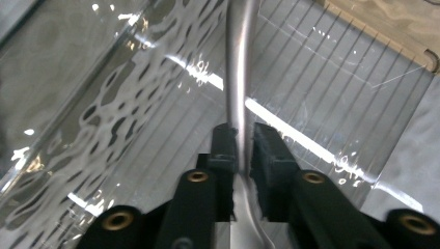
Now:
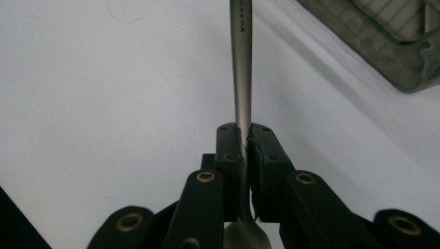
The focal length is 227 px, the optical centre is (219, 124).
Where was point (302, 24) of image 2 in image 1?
out of view
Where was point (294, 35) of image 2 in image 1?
out of view
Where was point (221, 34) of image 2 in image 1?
out of view
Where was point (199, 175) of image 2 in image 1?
on the gripper
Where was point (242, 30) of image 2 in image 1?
moved
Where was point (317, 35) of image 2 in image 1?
out of view
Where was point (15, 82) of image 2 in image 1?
out of view
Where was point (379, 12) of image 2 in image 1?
out of view
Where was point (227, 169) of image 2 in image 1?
on the gripper
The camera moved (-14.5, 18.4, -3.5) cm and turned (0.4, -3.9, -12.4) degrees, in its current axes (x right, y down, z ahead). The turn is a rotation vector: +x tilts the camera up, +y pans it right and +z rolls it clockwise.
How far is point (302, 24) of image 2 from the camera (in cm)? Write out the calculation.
Same point in image 1: out of view, so can't triangulate
Estimated depth ≈ 17.4 cm
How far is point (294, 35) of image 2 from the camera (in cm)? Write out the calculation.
Same point in image 1: out of view, so can't triangulate
Estimated depth ≈ 17.3 cm
